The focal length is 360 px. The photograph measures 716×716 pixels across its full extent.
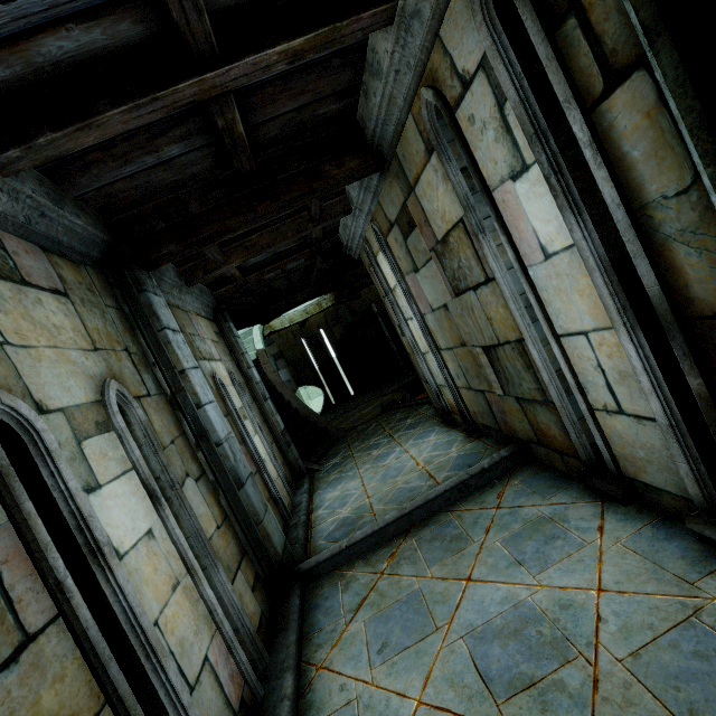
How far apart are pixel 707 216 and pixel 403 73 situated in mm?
2573

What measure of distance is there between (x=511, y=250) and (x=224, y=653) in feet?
11.8

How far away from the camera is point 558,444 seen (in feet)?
11.7

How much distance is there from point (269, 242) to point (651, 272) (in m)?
4.96

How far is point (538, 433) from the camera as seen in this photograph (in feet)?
12.6

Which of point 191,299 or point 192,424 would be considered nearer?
point 192,424

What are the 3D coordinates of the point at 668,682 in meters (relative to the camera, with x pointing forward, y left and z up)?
(1.72, -1.49, -1.56)

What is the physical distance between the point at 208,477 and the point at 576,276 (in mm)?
3580

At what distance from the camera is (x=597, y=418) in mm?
2826

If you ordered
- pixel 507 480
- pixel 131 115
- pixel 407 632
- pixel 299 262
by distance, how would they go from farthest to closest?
pixel 299 262 → pixel 507 480 → pixel 407 632 → pixel 131 115

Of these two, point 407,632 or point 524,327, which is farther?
point 524,327

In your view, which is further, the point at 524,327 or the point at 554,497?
the point at 554,497

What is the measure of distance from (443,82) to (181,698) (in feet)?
13.9

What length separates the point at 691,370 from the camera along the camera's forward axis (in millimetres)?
1880

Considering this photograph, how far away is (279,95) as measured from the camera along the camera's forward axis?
317cm

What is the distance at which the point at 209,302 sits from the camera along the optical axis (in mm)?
6828

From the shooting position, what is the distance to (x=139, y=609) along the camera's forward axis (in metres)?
1.88

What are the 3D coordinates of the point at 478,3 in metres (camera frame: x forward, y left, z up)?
(2.06, -0.69, 2.03)

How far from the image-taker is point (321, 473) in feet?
24.8

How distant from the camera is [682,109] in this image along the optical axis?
138cm

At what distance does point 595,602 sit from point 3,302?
400 cm

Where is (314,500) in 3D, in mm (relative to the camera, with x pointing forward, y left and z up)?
(6246, 751, -2489)

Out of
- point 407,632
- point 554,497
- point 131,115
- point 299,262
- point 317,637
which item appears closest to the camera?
point 131,115
